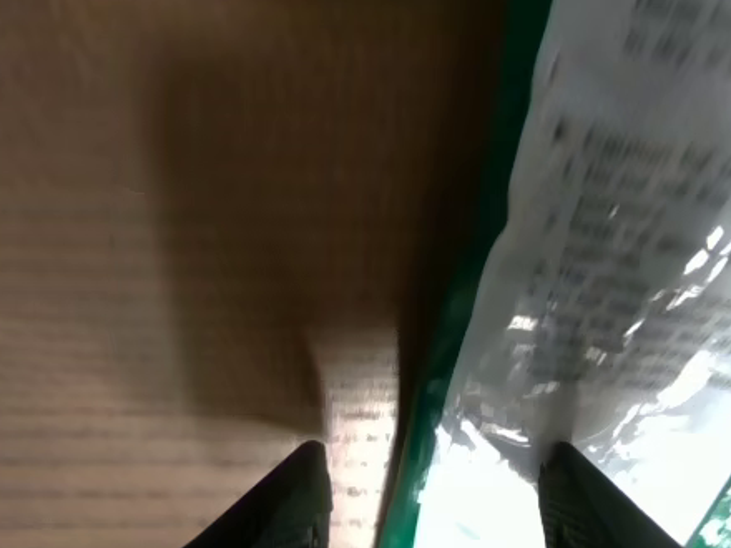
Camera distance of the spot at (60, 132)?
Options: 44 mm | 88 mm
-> 88 mm
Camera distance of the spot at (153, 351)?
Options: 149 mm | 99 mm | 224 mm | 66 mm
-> 99 mm
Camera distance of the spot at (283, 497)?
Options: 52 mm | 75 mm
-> 75 mm
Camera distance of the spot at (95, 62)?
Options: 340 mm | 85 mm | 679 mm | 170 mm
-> 85 mm
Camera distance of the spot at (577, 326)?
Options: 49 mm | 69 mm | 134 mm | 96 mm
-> 96 mm
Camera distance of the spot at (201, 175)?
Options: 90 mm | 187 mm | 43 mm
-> 90 mm
